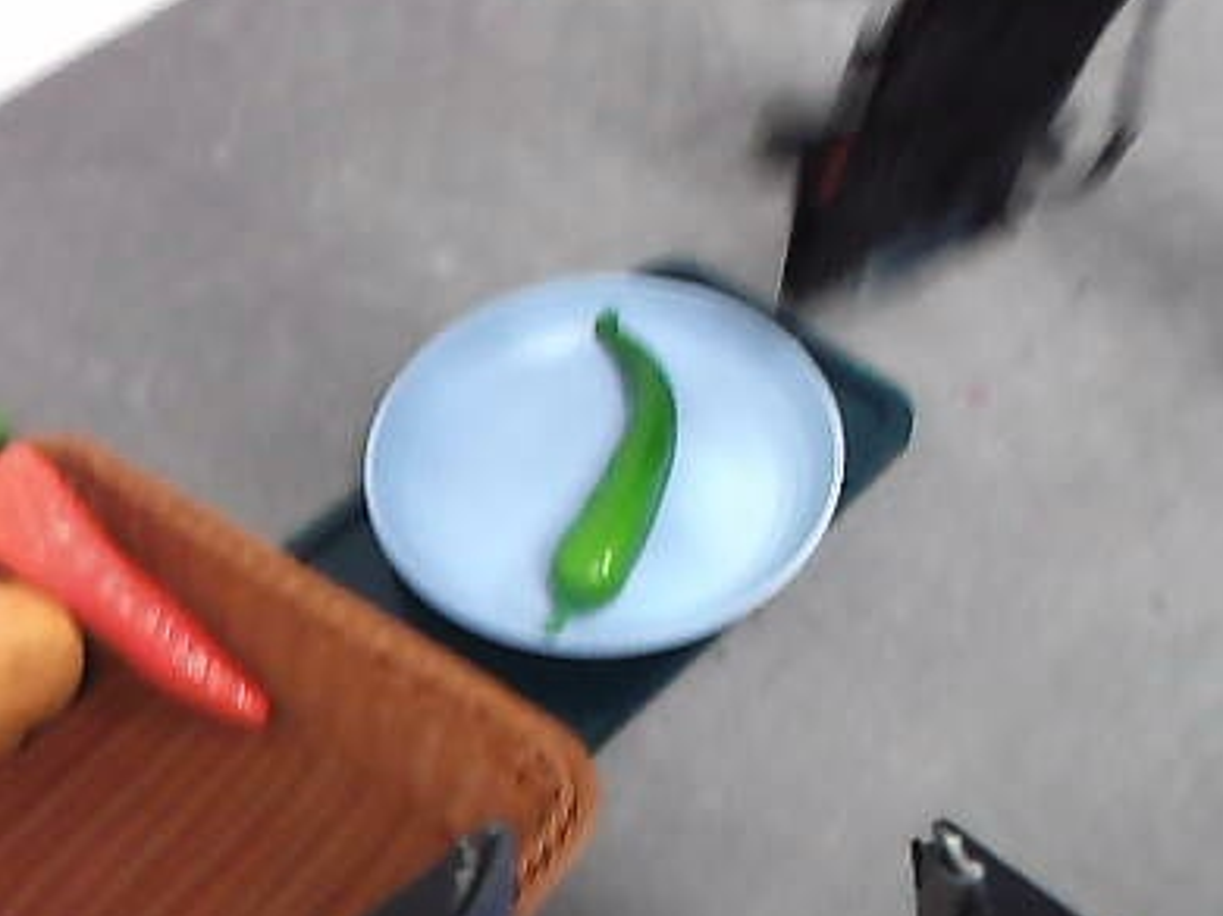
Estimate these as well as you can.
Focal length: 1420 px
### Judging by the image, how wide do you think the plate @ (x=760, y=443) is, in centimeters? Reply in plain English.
To fit around the plate @ (x=760, y=443), the fingers should spread 20.3 centimeters.

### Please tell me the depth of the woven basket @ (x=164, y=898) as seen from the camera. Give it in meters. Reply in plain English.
Looking through the camera, the woven basket @ (x=164, y=898) is about 0.503 meters away.

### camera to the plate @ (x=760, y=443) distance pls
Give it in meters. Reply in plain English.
The range from the camera to the plate @ (x=760, y=443) is 0.625 meters.

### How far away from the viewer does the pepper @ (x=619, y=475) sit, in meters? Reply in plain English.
In camera coordinates, the pepper @ (x=619, y=475) has a depth of 0.589 meters.

